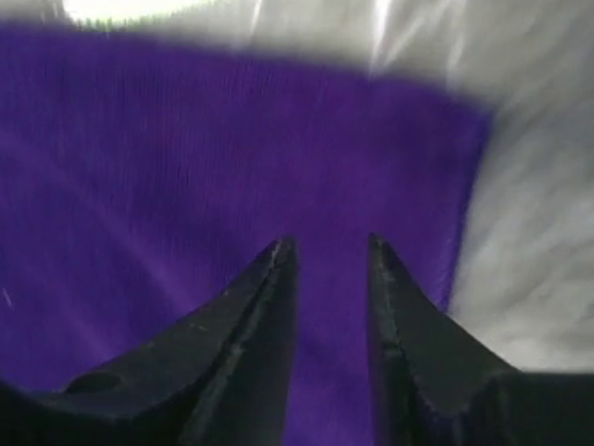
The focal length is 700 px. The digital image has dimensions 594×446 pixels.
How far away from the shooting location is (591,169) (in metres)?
0.172

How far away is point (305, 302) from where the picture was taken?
211 mm

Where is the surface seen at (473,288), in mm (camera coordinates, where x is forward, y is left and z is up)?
(196, -50, -18)

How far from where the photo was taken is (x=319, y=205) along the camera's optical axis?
0.637 ft

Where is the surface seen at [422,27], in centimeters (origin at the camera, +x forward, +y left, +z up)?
(17.0, -3.1, 4.9)

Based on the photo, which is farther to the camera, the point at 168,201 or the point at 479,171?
the point at 168,201

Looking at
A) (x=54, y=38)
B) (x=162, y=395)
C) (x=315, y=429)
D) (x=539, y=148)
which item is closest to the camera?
(x=162, y=395)

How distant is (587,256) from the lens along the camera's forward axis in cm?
18.1

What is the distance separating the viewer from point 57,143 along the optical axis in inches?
8.33

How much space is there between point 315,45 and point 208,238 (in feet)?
0.215

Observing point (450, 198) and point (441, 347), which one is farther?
point (450, 198)

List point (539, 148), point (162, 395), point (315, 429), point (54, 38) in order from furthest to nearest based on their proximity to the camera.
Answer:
point (315, 429)
point (54, 38)
point (539, 148)
point (162, 395)

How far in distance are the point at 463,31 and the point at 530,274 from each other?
0.226ft

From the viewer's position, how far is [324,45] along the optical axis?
18.0cm

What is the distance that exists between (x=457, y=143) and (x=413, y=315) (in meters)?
0.090

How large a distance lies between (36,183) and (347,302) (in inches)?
4.00

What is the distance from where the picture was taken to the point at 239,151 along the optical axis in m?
0.195

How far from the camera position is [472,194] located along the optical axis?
184 mm

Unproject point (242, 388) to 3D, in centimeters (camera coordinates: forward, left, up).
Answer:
(9.5, 0.7, -2.2)

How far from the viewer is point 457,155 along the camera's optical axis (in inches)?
7.11

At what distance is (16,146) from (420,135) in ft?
0.401

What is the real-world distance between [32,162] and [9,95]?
21 millimetres

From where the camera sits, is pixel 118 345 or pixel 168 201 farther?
pixel 118 345
